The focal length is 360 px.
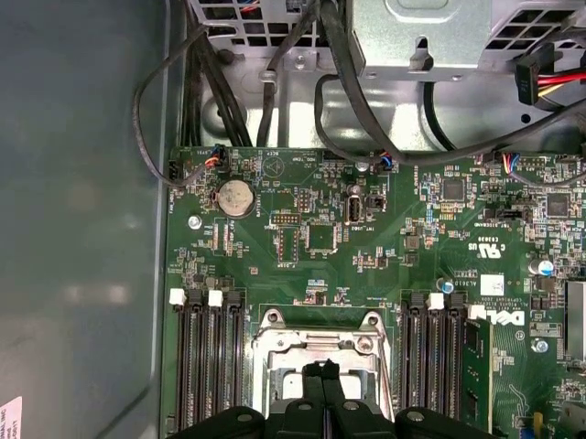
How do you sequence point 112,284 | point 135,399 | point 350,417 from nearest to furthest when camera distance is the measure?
point 350,417 → point 112,284 → point 135,399

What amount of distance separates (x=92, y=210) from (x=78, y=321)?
4.2 centimetres

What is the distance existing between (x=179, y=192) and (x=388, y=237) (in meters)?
0.122

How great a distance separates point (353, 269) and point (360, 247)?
0.013 meters

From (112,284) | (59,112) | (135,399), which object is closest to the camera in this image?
(59,112)

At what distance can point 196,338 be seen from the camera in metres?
0.202

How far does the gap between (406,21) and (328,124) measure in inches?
3.83

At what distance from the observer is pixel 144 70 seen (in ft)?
0.591

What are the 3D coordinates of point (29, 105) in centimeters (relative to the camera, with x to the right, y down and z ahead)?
(-7.8, -3.5, 10.6)

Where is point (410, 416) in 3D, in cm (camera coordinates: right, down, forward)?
(3.2, 5.2, 9.7)

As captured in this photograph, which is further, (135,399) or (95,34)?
(135,399)

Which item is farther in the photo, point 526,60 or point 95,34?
point 526,60

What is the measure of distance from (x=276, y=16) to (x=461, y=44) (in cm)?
10.1

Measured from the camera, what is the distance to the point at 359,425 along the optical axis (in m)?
0.094

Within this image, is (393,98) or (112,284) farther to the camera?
(393,98)

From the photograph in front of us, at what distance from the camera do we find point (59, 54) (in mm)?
118

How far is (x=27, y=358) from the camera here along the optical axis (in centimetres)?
10.7

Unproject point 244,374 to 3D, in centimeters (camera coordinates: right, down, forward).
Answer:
(-2.7, 8.4, 20.2)

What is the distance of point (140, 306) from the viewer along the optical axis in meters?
0.184

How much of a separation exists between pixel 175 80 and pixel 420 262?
7.01 inches

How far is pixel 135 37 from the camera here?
6.73 inches

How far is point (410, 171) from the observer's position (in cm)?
20.5

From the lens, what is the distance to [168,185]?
0.683 ft
